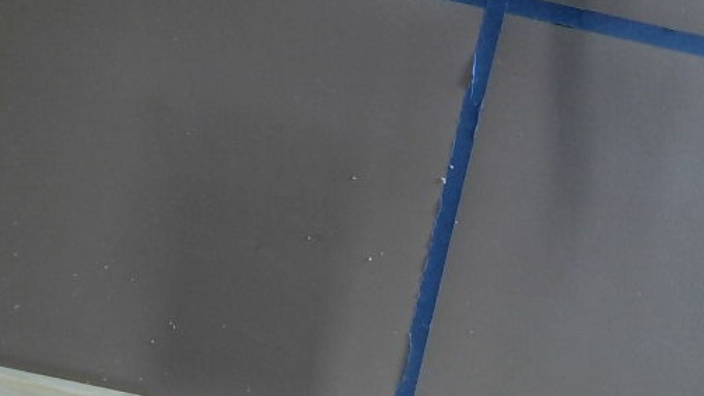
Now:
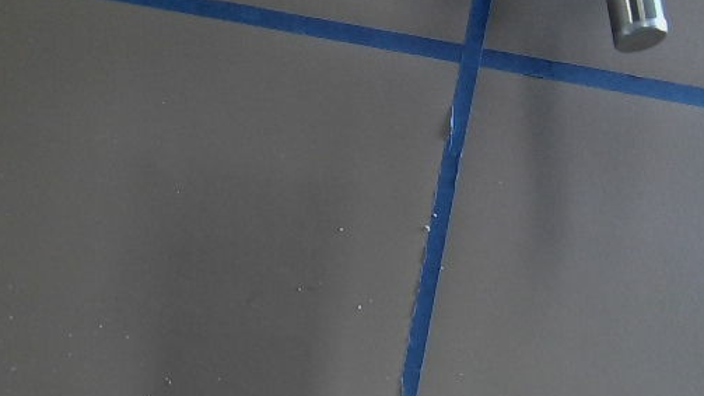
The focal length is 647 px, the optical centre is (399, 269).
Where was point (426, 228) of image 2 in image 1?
[441, 180]
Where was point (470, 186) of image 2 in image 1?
[490, 138]
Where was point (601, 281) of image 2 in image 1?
[620, 243]
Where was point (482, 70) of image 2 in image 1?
[507, 17]
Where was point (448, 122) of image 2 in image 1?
[470, 70]
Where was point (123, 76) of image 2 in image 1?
[135, 9]
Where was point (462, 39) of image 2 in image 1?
out of view
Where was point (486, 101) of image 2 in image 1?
[510, 49]
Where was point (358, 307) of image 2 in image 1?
[369, 258]
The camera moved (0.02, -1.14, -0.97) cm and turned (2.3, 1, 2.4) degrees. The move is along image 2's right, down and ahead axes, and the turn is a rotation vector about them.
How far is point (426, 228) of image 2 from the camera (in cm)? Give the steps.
In image 1: (441, 180)
Lens distortion: small
With the camera's turn undone = (441, 180) rotated by (-2.3, -1, -2.4) degrees = (426, 205)
Shift in y = 205 - 228 = -23 px
Pixels from centre = 205 - 269 = -64 px
Depth = (focal length * move down - pixels from centre * move ahead) / shift = (647 * (-1.14) - (-64) * (-0.97)) / (-23) = (-737.58 - 62.08) / (-23) = -799.66 / (-23) = 34.8 cm
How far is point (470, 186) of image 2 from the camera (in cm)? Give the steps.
In image 1: (490, 138)
Lens distortion: small
With the camera's turn undone = (490, 138) rotated by (-2.3, -1, -2.4) degrees = (473, 162)
Shift in y = 162 - 186 = -24 px
Pixels from centre = 162 - 269 = -107 px
Depth = (focal length * move down - pixels from centre * move ahead) / shift = (647 * (-1.14) - (-107) * (-0.97)) / (-24) = (-737.58 - 103.79) / (-24) = -841.37 / (-24) = 35.1 cm
